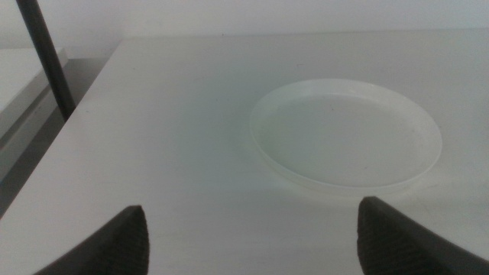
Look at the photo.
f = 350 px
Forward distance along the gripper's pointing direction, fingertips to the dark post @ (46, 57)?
29.0 centimeters

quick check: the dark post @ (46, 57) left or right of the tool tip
Left

